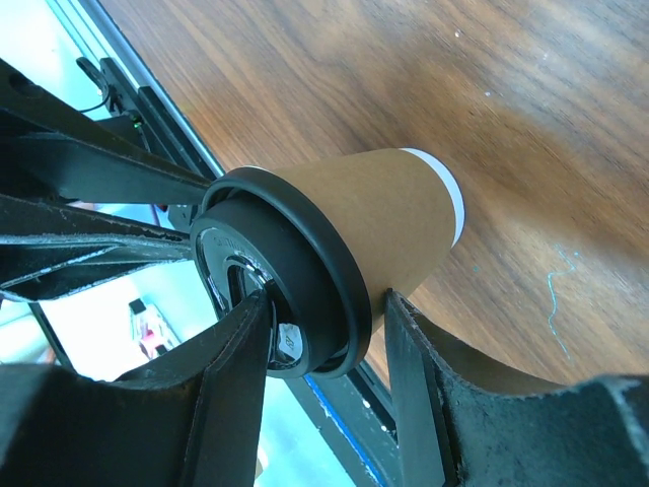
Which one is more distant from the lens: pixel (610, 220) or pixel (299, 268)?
pixel (610, 220)
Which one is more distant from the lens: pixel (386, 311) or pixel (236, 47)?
pixel (236, 47)
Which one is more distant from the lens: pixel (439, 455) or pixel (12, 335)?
pixel (12, 335)
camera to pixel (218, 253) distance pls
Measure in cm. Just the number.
15.1
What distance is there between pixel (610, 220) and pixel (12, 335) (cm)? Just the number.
266.8
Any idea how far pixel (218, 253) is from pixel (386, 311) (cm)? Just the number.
6.6
